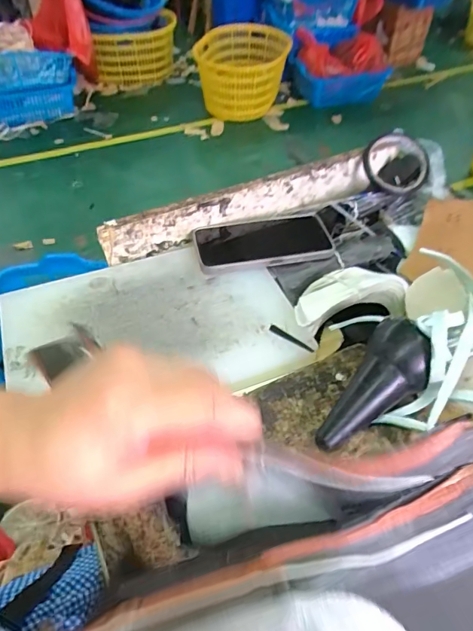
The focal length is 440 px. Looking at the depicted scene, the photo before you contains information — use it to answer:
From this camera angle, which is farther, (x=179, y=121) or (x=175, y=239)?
(x=179, y=121)

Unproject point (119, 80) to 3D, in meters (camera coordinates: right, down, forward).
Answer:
(-0.645, -1.296, 2.402)

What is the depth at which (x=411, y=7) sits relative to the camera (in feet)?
7.373

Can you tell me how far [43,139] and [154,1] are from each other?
88.5cm

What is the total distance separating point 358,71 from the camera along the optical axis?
2261 millimetres

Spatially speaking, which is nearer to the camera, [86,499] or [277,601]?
[277,601]

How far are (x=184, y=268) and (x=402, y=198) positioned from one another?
0.327m

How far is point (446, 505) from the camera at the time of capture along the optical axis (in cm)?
16.8

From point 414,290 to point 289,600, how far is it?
380mm

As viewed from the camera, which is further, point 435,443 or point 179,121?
point 179,121

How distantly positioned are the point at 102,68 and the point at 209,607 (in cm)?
266.5

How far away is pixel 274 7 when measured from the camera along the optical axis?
219.0 centimetres

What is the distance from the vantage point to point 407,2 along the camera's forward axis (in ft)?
7.330

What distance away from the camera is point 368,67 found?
222.2 centimetres

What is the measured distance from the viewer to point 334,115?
228.3 centimetres

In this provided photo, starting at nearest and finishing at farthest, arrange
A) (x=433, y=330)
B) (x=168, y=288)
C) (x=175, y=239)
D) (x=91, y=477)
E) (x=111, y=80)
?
(x=91, y=477) → (x=433, y=330) → (x=168, y=288) → (x=175, y=239) → (x=111, y=80)

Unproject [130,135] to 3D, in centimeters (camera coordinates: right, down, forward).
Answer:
(-54.4, -92.3, 224.1)

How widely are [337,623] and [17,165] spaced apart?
2.335 meters

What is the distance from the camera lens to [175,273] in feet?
1.653

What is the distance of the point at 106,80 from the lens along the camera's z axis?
2.401 metres

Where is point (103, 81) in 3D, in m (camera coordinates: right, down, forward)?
(-0.732, -1.288, 2.403)

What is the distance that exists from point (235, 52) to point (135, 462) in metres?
2.518

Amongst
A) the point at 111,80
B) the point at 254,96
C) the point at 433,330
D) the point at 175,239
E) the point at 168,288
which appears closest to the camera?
the point at 433,330
